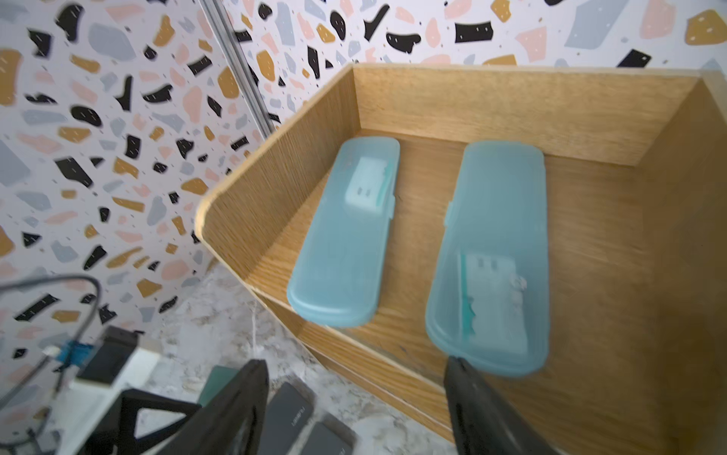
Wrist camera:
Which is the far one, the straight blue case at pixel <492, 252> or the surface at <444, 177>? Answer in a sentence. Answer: Between the surface at <444, 177> and the straight blue case at pixel <492, 252>, the one that lies farther from the camera is the surface at <444, 177>.
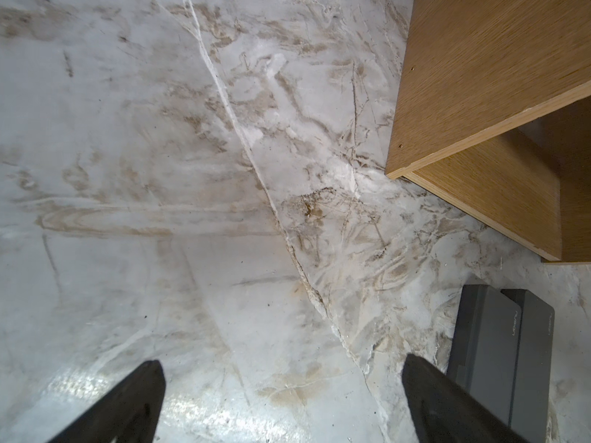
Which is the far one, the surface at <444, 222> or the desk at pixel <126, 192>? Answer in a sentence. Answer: Between the desk at pixel <126, 192> and the surface at <444, 222>, the one that lies farther from the camera is the surface at <444, 222>.
